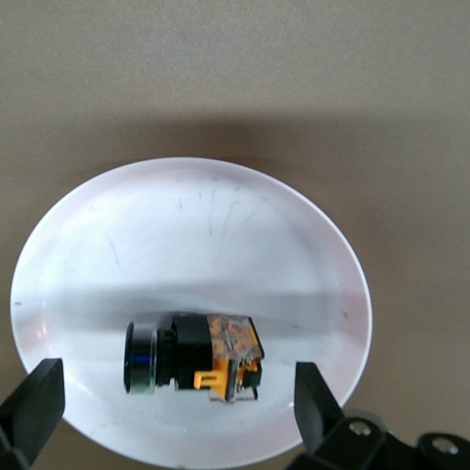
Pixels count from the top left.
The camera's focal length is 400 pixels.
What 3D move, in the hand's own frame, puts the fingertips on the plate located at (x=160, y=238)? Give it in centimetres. Using the gripper's own axes, the move from the fingertips to the plate located at (x=160, y=238) is 1.4 centimetres to the left, 4.9 centimetres up and 4.7 centimetres forward.
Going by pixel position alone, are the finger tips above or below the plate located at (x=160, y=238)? In the camera image, the finger tips are below the plate located at (x=160, y=238).
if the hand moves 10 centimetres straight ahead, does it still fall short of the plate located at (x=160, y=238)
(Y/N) N.
